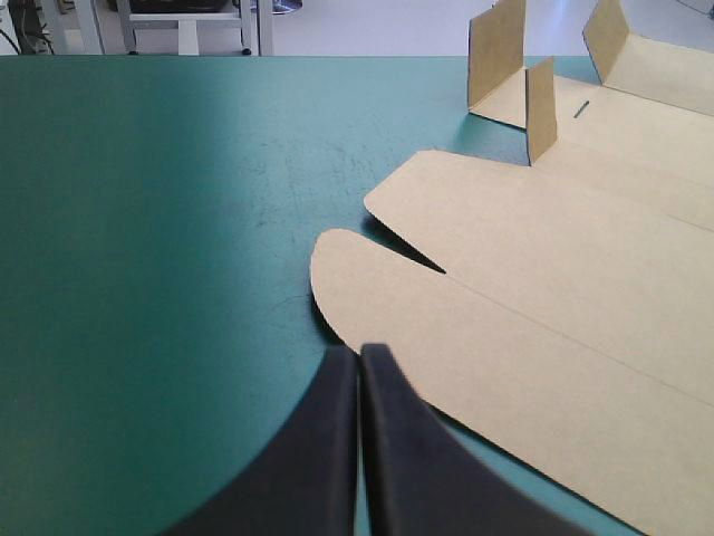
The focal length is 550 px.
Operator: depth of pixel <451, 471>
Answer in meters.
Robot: roughly 0.071 meters
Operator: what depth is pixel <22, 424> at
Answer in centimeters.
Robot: roughly 29.8 centimeters
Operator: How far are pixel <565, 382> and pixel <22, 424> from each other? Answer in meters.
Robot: roughly 0.310 meters
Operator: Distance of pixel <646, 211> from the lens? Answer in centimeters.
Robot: roughly 49.5 centimeters
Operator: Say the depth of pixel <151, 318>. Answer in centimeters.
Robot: roughly 36.2 centimeters
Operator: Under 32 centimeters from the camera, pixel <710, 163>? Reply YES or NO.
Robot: NO
